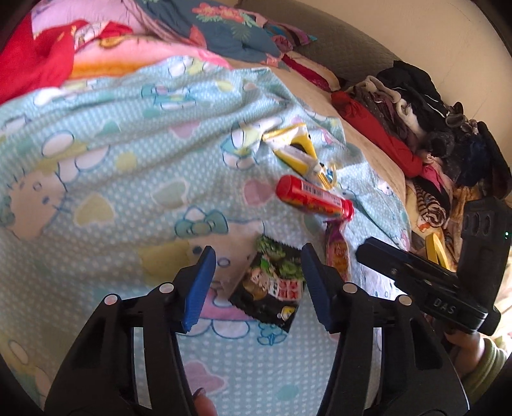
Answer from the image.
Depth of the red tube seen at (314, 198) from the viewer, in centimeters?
about 19.2 cm
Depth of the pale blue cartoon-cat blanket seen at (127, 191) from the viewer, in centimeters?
about 12.7 cm
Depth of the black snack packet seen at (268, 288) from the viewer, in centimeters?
about 12.7 cm
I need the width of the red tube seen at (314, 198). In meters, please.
about 0.029 m
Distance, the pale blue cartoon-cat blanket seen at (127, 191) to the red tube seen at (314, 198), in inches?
about 6.6 in
